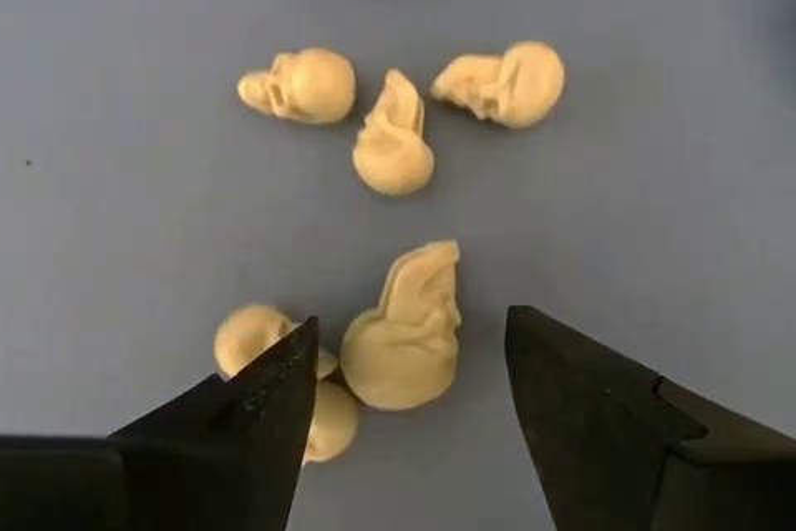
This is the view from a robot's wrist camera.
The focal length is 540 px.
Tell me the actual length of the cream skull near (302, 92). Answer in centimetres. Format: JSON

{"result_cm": 2.6}

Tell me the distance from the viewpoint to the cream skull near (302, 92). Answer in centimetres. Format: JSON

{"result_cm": 10.8}

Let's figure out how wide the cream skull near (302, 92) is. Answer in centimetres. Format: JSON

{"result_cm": 1.3}

